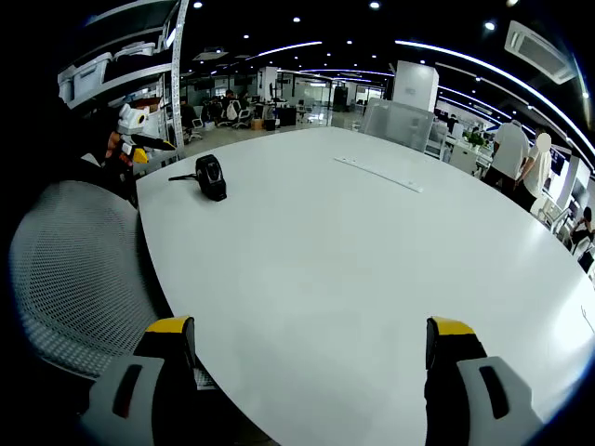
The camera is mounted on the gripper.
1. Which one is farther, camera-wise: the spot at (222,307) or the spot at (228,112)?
the spot at (228,112)
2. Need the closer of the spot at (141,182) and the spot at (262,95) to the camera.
the spot at (141,182)
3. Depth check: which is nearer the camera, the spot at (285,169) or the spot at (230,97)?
the spot at (285,169)
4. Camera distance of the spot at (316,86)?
17.0 ft
